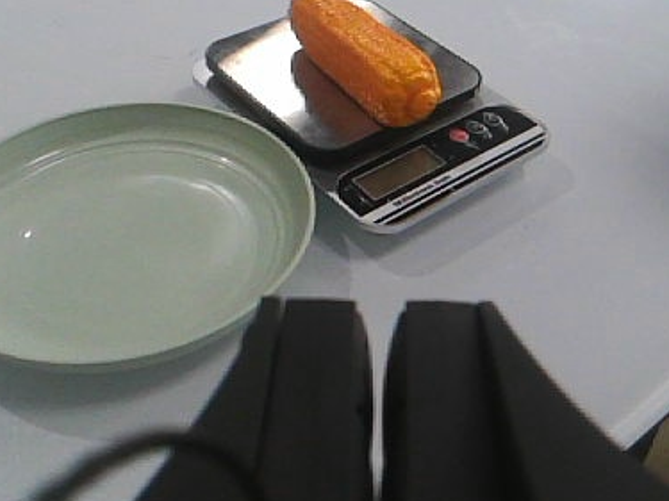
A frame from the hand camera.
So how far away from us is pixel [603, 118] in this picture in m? Roughly 0.574m
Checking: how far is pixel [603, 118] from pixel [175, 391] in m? Roughly 0.335m
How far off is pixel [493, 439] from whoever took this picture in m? Roughly 0.089m
